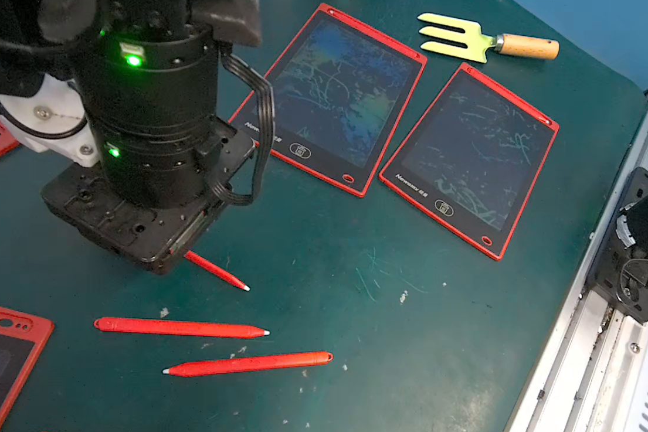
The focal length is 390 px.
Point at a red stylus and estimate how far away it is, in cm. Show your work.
Position in the image: (305, 358)
Endpoints: (163, 372), (332, 357)
Size in the image = √((332 − 163)² + (372 − 357)²) = 170 px
Physical size ≈ 11.6 cm
Depth = focal length × physical size ÷ size in the image = 390 × 11.6 ÷ 170 = 26.6 cm
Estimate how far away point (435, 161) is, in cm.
41.3
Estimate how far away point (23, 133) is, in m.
0.193
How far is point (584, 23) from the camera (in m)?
0.593
